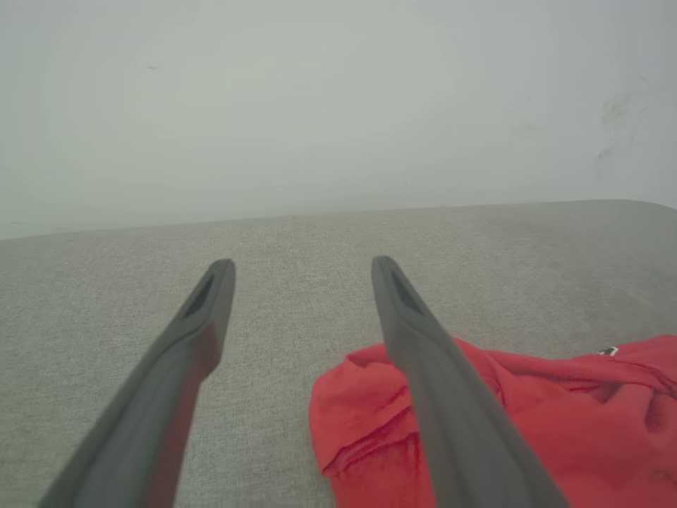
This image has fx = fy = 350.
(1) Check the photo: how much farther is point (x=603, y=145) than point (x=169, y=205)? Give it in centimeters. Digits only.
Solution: 14.3
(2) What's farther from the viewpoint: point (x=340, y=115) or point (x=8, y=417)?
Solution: point (x=340, y=115)
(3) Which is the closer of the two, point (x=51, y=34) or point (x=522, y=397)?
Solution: point (x=522, y=397)
